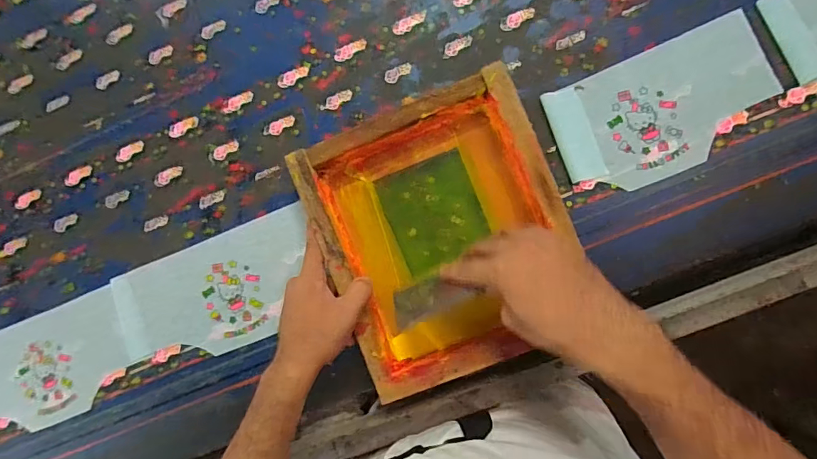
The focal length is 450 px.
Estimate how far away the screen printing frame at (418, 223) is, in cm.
48.2
